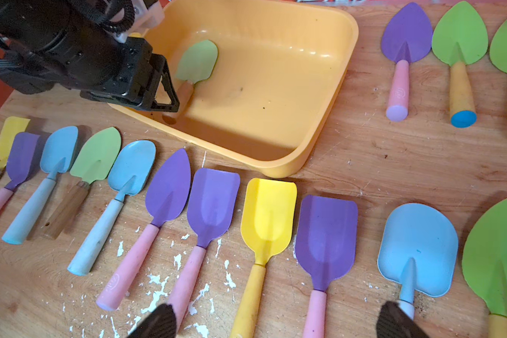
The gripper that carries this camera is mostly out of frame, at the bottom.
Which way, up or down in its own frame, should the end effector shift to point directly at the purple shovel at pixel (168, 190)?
down
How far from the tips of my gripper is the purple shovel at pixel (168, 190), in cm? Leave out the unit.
33.0
